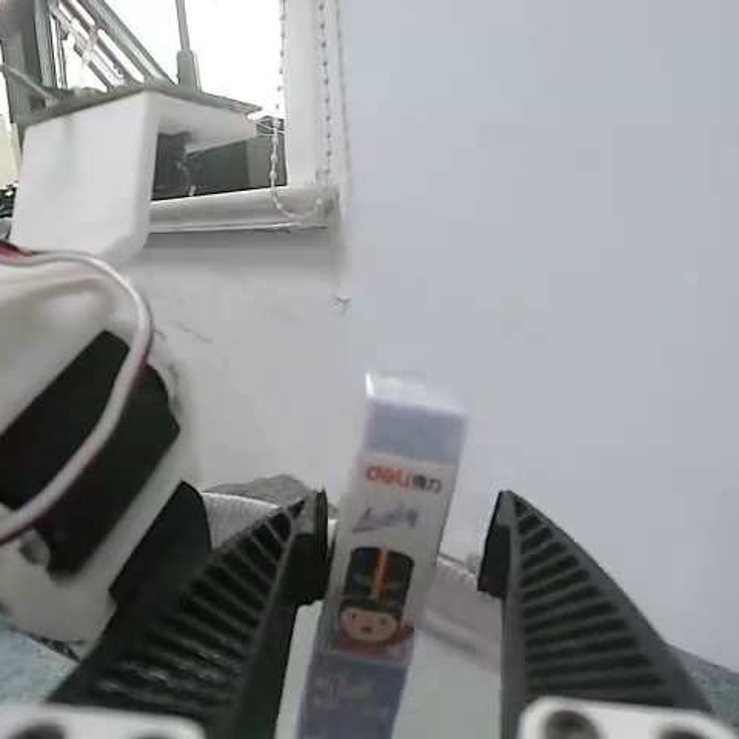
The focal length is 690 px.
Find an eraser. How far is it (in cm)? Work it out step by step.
Pixel: (401, 539)
Edge pixels: (333, 555), (431, 576)
Size in the image = sqrt((431 - 333)**2 + (576 - 555)**2) = 100 px
Physical size ~ 1.7 cm
Depth = focal length * physical size / size in the image = 690 * 1.7 / 100 = 11.7 cm
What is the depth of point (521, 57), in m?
0.406
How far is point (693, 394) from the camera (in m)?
0.372
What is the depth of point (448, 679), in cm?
39.1
